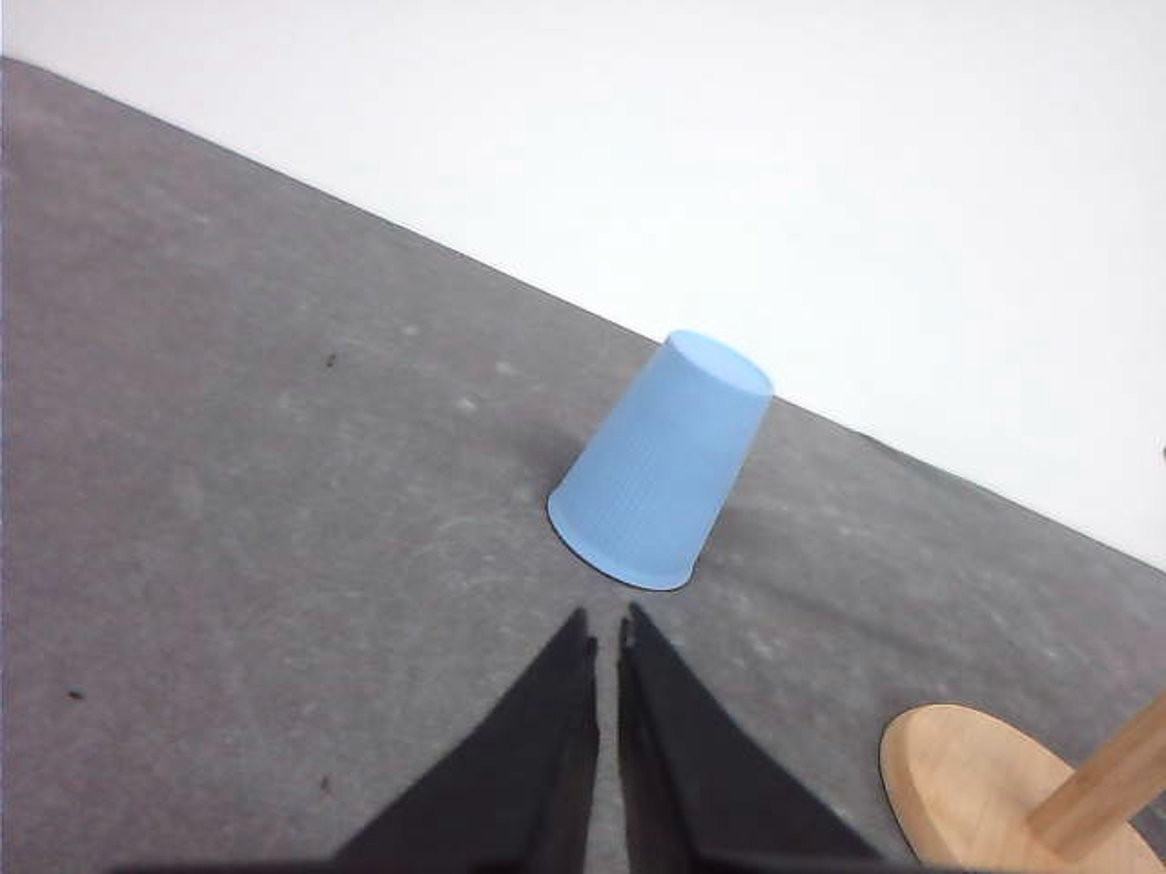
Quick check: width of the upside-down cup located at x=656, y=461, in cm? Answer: Approximately 7 cm.
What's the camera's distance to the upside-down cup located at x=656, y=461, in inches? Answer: Looks like 15 in.
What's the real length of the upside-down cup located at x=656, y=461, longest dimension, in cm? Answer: Maybe 13 cm.
